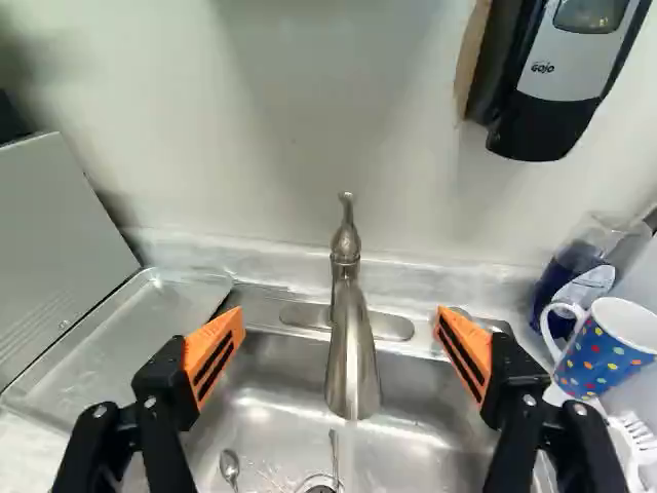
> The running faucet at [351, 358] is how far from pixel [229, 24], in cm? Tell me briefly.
About 42.9cm.
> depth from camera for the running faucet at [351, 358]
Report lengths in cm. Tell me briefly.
Its depth is about 20.5cm.
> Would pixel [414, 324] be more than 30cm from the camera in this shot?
Yes.
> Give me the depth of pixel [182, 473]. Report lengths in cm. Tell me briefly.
Looks like 7.8cm.
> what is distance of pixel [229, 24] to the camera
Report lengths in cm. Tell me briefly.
Maybe 30.8cm.
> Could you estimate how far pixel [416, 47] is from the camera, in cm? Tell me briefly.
Estimated at 29.2cm.
